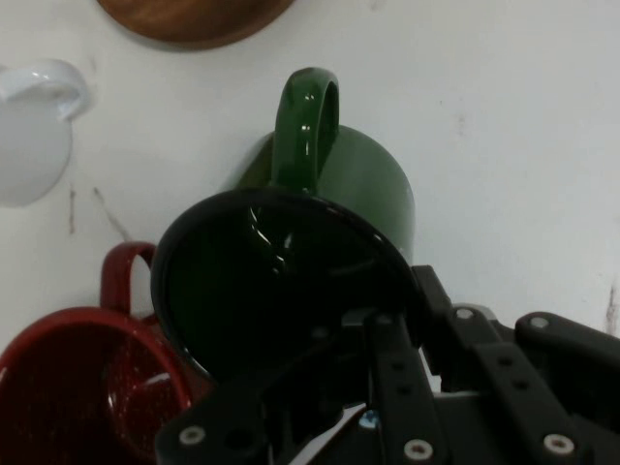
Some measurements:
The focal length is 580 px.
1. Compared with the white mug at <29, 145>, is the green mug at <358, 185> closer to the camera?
Yep
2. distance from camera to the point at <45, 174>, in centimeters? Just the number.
32.8
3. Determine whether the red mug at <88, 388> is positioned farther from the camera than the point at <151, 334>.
Yep
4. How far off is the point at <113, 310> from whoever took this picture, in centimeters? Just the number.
24.6
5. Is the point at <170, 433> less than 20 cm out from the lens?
Yep
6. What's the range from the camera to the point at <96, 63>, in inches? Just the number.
13.5
